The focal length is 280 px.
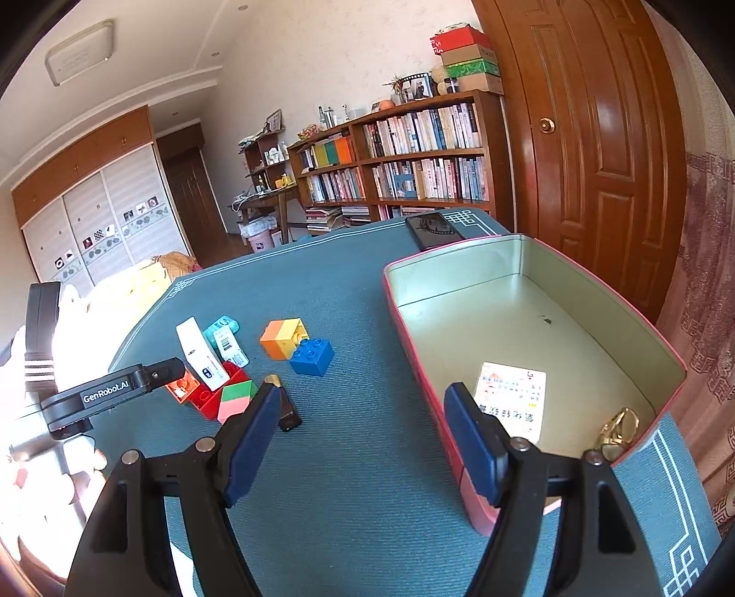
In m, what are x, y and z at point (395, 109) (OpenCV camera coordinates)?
(0.164, -1.006, 1.121)

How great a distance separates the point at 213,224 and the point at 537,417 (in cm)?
554.6

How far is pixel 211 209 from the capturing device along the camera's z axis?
14.885ft

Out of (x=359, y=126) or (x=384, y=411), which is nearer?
(x=384, y=411)

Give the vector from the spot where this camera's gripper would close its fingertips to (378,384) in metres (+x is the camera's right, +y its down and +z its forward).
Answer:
(0.013, 0.024, 0.109)

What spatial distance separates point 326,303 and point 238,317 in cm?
14.1

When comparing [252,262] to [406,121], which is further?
[406,121]

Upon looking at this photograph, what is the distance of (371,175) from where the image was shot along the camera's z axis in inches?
60.27

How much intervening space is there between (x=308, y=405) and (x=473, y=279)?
218mm

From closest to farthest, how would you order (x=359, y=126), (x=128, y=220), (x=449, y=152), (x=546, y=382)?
(x=546, y=382)
(x=449, y=152)
(x=359, y=126)
(x=128, y=220)

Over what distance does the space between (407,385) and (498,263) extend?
0.582 ft

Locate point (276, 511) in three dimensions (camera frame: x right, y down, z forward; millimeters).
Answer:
(-61, 141, 160)

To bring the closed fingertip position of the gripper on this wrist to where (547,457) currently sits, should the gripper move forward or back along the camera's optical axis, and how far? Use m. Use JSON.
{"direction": "back", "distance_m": 0.067}

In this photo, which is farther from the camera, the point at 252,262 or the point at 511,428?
the point at 252,262

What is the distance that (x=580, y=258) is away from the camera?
997mm

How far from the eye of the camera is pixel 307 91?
1.657m

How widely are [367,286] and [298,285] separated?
0.391ft

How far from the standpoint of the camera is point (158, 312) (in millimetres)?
502

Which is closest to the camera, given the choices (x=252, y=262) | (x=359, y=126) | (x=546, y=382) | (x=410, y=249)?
(x=546, y=382)

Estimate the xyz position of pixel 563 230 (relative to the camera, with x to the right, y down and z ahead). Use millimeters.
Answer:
(914, -382, 1003)

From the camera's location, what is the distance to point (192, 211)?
4.161 metres

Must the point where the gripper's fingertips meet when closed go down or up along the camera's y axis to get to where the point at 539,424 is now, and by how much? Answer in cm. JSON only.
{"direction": "down", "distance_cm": 2.4}

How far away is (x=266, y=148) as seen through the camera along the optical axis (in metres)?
2.242

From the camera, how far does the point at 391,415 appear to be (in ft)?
0.688

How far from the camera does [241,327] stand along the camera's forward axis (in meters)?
0.367

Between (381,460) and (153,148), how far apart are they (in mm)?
4190

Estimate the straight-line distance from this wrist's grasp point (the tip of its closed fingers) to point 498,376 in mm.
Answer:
86
